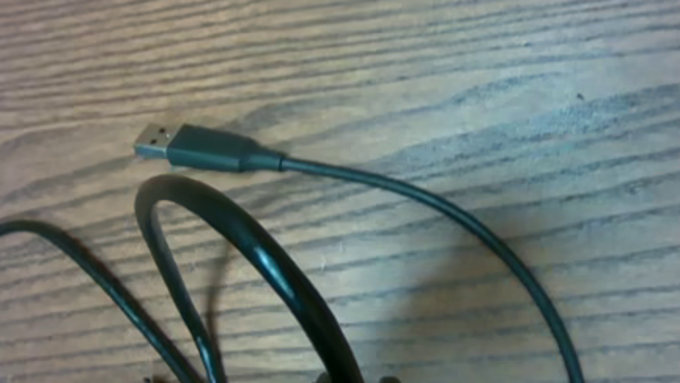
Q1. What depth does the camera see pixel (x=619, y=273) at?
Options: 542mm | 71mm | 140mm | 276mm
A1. 140mm

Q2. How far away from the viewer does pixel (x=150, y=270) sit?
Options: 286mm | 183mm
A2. 183mm

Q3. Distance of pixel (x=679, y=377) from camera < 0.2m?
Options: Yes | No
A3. Yes

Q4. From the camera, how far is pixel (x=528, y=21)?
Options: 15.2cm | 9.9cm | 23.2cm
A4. 15.2cm

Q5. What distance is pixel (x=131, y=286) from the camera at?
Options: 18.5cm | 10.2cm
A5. 18.5cm

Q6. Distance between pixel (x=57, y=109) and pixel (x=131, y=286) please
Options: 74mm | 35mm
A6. 74mm

